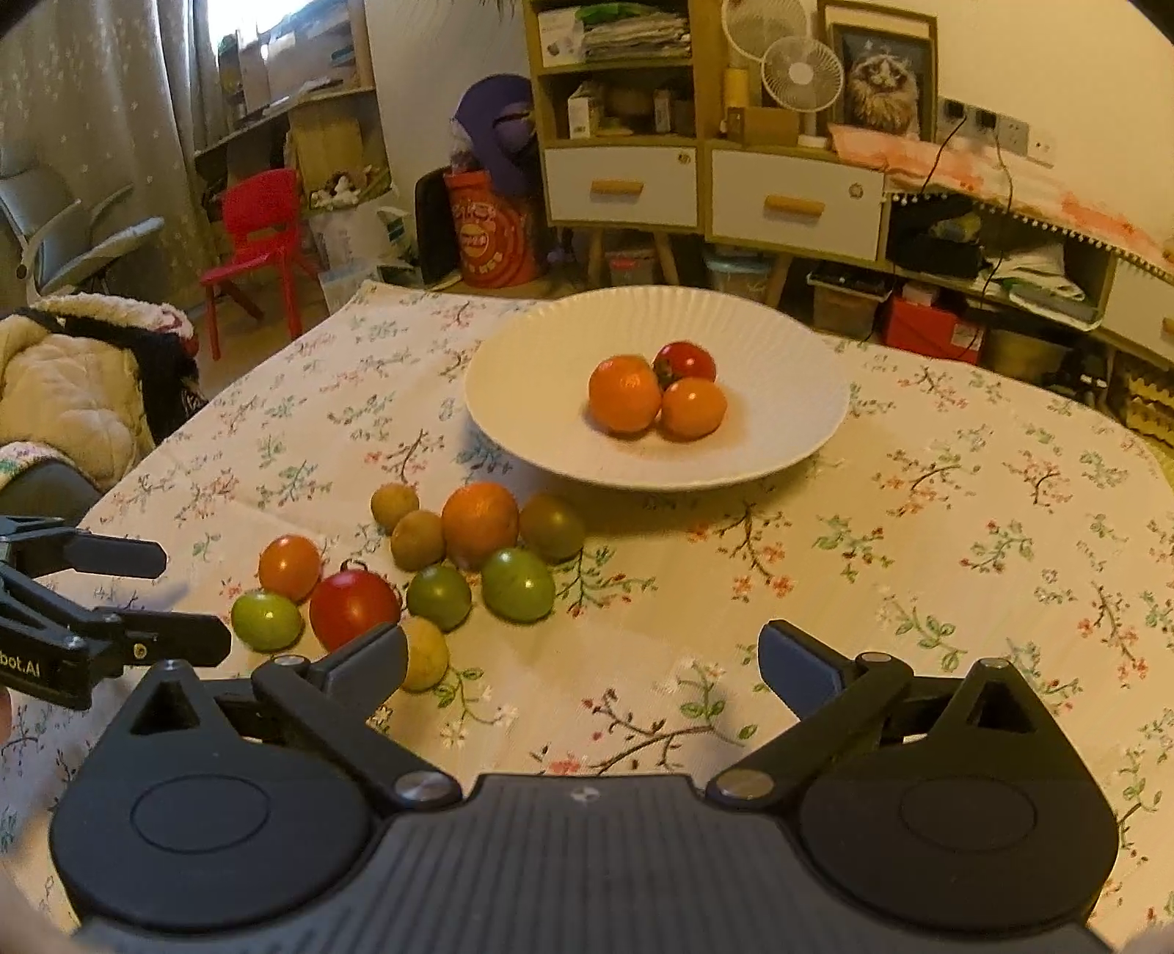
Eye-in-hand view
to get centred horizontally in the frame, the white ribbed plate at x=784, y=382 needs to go left.
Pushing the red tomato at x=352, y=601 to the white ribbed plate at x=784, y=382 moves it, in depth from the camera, farther
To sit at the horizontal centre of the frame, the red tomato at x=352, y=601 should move right.
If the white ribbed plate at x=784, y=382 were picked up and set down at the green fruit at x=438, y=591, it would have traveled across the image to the left.
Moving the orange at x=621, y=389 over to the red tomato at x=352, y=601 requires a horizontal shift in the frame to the left.
